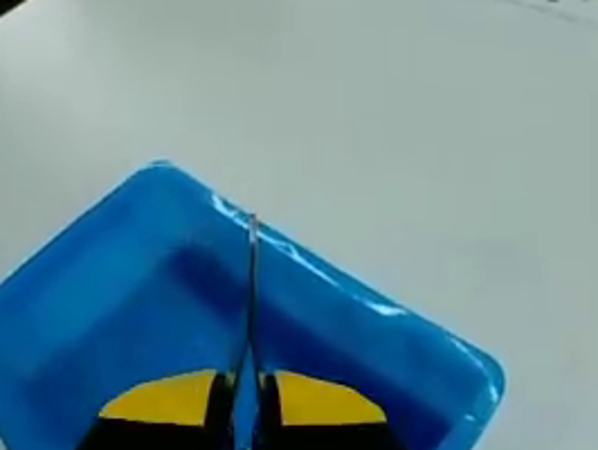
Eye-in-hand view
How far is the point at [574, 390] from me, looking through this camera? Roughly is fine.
6 inches
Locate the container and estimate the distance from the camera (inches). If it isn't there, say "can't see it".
[79, 334], 8 inches
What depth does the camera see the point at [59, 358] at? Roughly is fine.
8 inches
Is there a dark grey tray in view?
No
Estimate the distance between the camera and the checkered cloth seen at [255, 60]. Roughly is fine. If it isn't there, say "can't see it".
can't see it
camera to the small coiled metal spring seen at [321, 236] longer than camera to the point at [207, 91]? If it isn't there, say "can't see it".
can't see it
